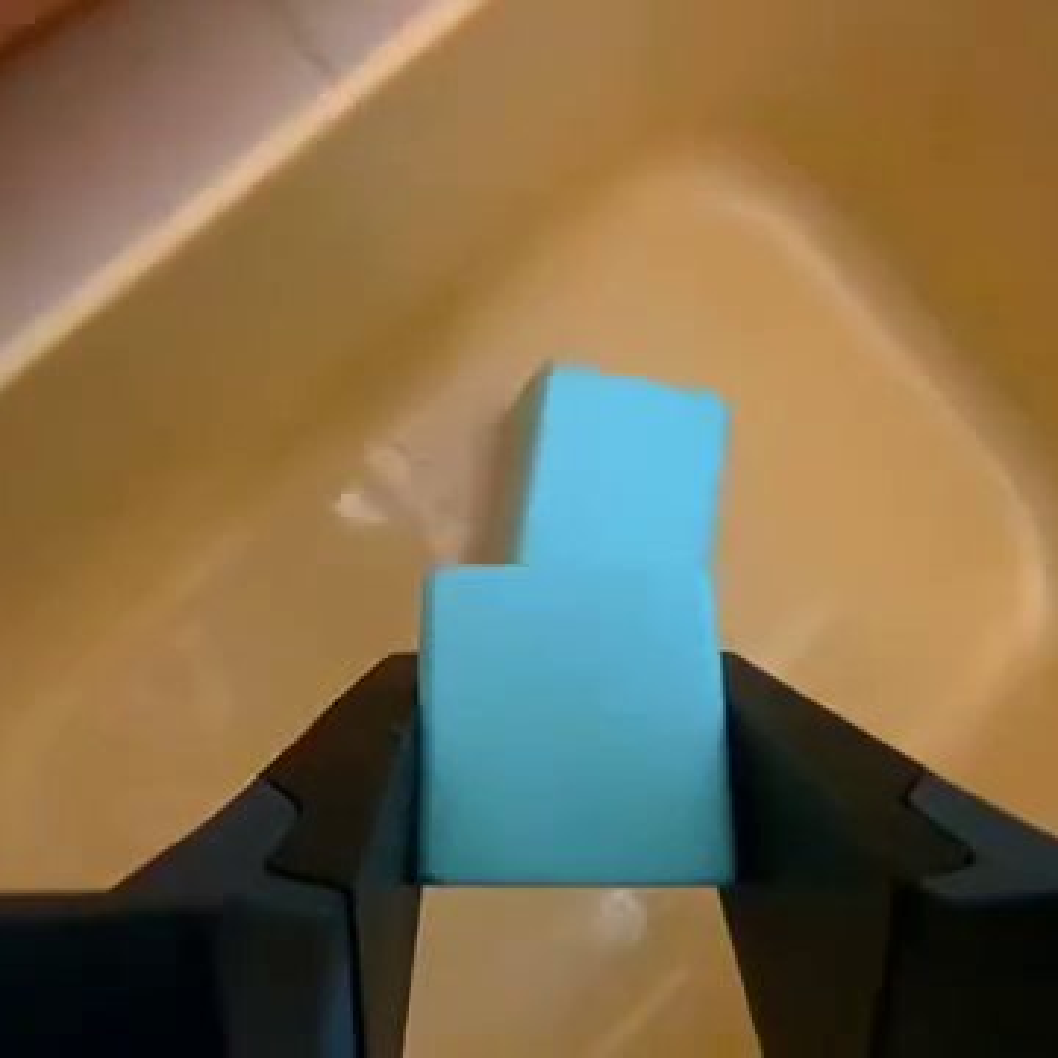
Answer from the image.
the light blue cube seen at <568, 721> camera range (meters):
0.089
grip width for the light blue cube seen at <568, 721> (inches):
1.1
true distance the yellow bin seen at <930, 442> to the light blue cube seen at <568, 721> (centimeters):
11.8
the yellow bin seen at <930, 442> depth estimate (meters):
0.173
